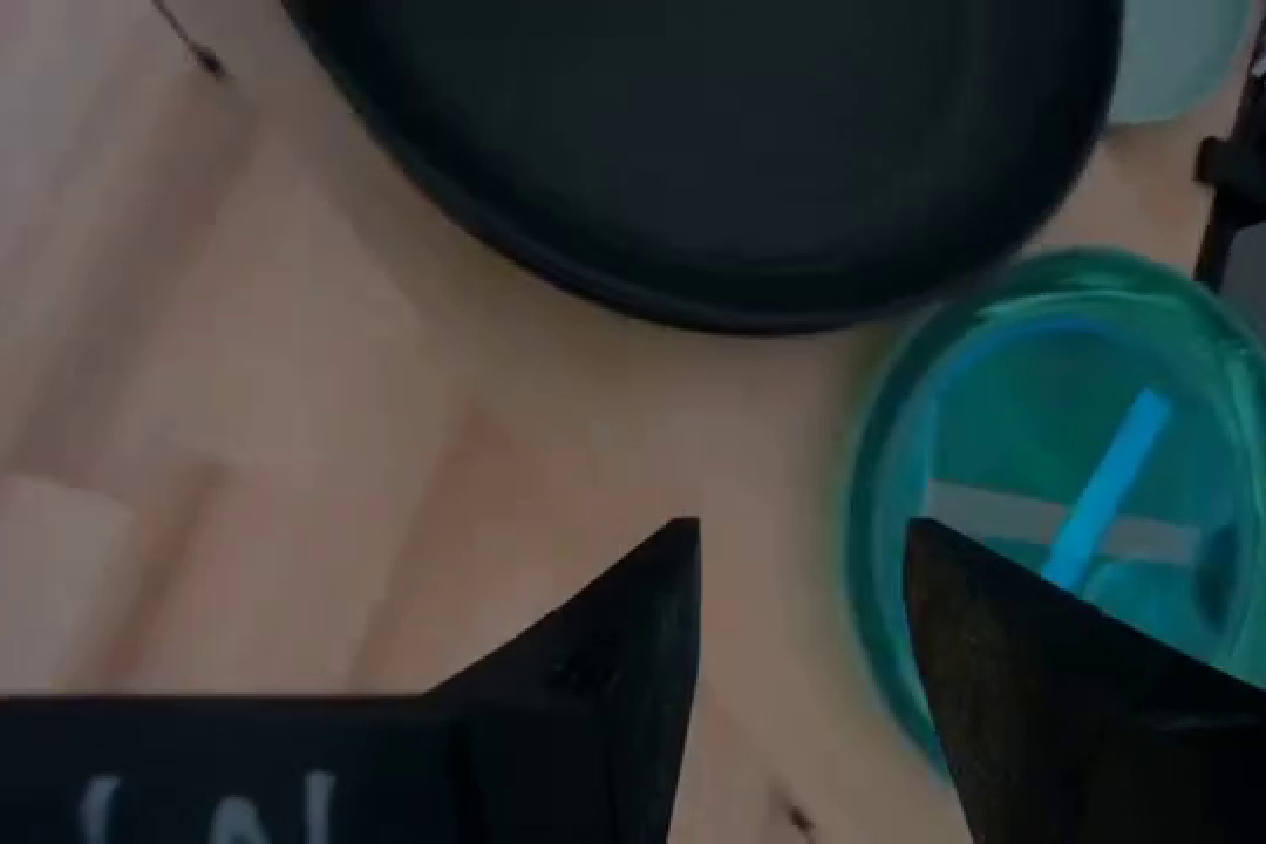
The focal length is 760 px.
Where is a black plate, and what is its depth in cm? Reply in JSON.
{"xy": [718, 141], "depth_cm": 18.5}
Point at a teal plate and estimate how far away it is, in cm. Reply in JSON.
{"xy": [1093, 505], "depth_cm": 22.1}
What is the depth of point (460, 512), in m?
0.32
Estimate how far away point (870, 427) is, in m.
0.20
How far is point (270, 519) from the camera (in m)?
0.29
